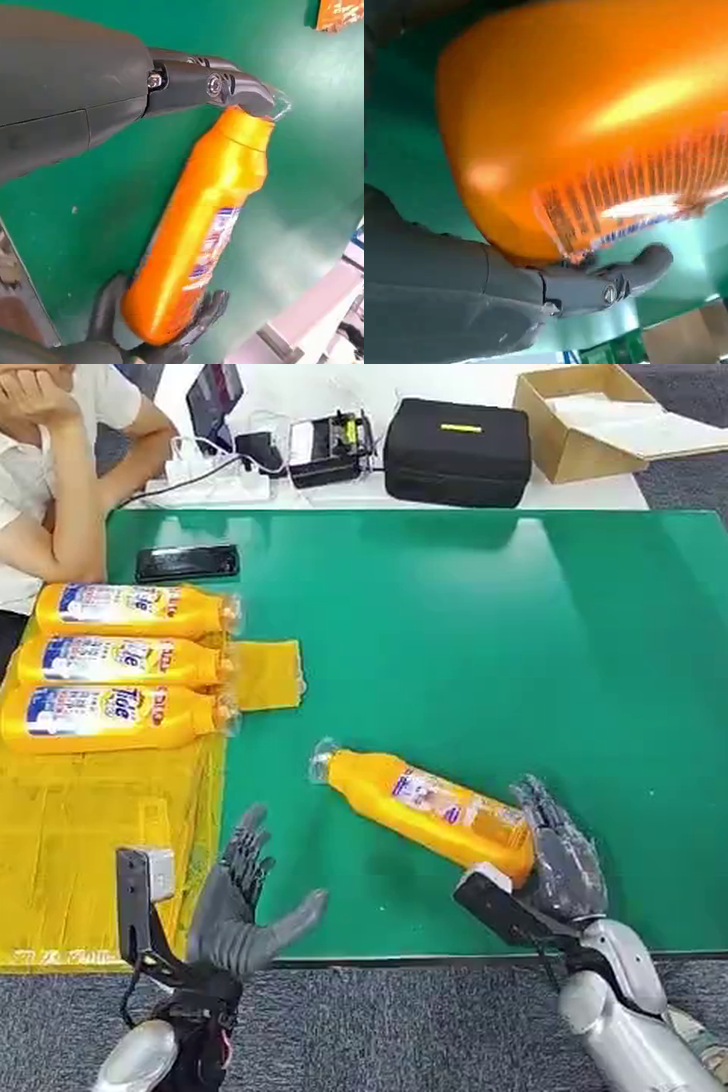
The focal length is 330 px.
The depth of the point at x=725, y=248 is 36.4 cm.
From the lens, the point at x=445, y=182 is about 19.4 cm away.
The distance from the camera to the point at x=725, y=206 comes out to 27.3 cm.
